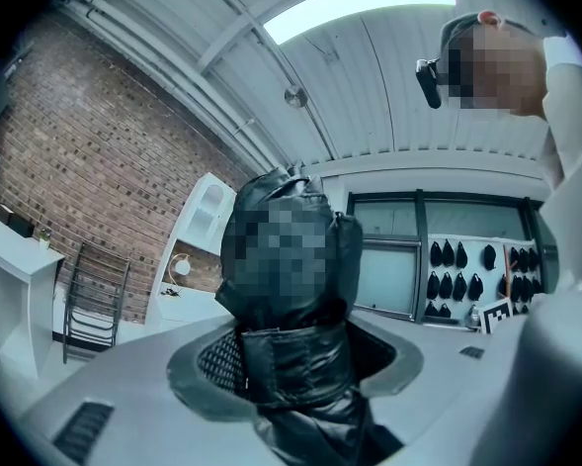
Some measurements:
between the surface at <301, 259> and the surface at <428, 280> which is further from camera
the surface at <428, 280>
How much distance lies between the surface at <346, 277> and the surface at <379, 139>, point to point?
~2.11 m
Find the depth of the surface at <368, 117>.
~1.30 m
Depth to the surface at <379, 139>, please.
~1.48 m
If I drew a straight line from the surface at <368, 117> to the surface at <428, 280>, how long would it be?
~1.92 m
